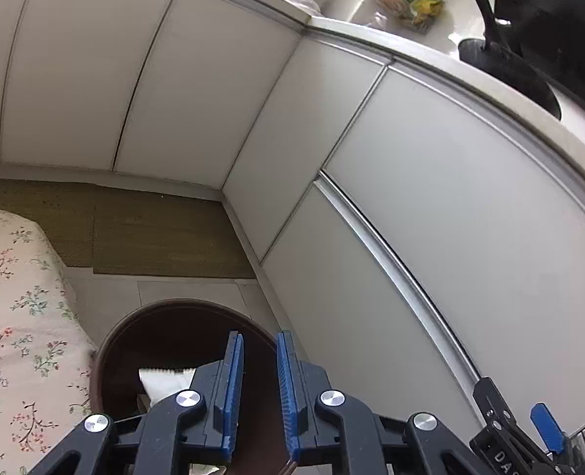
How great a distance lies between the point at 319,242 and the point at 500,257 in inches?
15.51

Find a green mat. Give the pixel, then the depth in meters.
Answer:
(149, 233), 0.827 meters

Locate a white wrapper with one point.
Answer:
[164,381]

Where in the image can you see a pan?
[504,63]

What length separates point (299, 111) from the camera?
77.8 centimetres

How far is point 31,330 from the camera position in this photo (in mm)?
233

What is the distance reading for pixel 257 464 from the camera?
1.030 ft

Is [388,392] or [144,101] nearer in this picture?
[388,392]

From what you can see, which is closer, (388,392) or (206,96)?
(388,392)

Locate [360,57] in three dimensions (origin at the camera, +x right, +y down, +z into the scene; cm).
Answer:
(17.3, -43.7, 61.9)

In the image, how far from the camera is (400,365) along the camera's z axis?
0.471m

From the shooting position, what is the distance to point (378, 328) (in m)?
0.521

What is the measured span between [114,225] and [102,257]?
0.451 ft

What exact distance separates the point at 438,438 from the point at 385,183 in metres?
0.539

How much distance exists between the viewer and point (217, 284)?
0.824m

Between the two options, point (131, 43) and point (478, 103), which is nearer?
point (478, 103)

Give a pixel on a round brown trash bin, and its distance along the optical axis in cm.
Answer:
(169, 309), 34.5 cm

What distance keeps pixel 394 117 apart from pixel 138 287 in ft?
2.296

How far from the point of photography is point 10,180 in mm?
636

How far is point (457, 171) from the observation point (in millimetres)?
441

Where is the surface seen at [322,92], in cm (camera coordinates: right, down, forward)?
(8.4, -37.7, 71.4)
